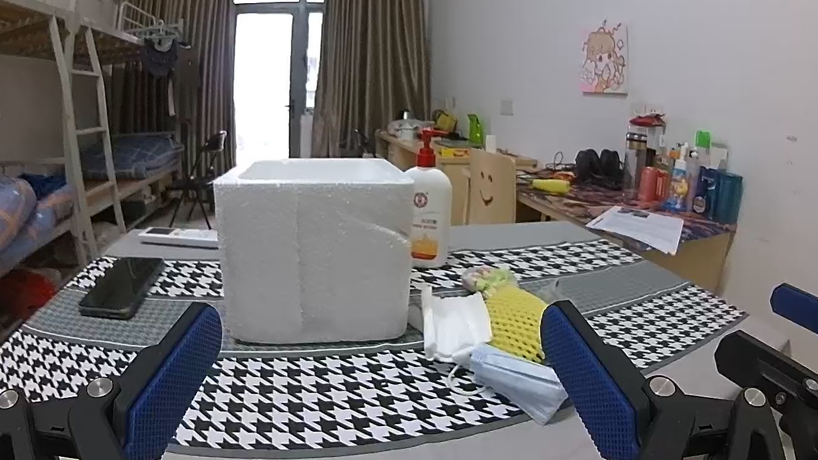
Tap the white mask near (452,325) on its left side, camera view. Does the white mask near (452,325) end up farther or closer, relative to the white remote? Farther.
To place a cup beside the white remote on the side away from the white mask near (452,325), should it go right or left of the white remote in the image? Left.
Numbering the items starting from the image's left edge, which gets number 1, the lotion pump bottle near (430,209) or the black phone? The black phone.
Between the black phone and the image centre, which has the larger pixel x-coordinate, the object or the centre? The centre.
